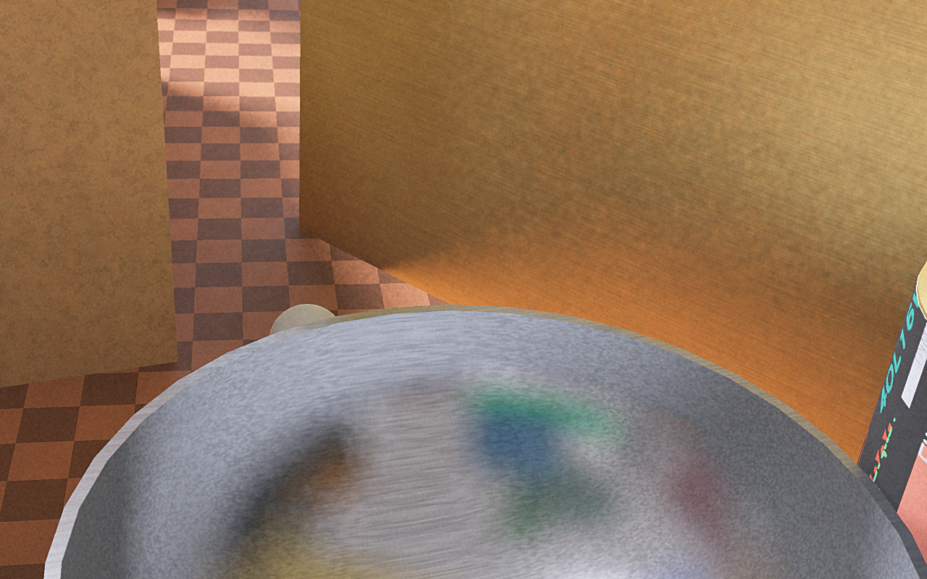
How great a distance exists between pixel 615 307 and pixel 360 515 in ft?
0.383

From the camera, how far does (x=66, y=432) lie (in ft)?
1.195

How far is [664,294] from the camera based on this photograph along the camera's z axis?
0.377m

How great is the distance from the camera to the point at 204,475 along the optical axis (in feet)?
0.967

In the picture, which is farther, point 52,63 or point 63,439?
point 63,439

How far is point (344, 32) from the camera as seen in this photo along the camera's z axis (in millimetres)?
418

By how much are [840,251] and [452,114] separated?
13.5cm

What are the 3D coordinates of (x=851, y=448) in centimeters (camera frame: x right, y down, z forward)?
(11.3, 4.6, 35.6)

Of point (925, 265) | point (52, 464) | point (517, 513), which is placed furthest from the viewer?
point (52, 464)

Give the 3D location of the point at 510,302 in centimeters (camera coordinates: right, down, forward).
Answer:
(1.6, 0.5, 41.9)

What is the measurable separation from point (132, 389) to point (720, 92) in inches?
7.89

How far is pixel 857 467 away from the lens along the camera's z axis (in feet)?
0.920

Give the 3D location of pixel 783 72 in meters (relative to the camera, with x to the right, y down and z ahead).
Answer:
(0.085, -0.057, 0.323)

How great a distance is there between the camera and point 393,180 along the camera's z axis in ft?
1.416

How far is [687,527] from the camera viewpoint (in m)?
0.313

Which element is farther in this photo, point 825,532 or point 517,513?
point 517,513

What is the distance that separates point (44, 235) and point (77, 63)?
0.054 meters

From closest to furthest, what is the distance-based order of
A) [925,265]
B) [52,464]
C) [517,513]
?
[925,265]
[517,513]
[52,464]

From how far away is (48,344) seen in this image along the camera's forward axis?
377 mm

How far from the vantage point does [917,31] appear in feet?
0.975

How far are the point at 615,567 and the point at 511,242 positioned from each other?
129mm

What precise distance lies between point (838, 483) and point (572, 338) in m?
0.077
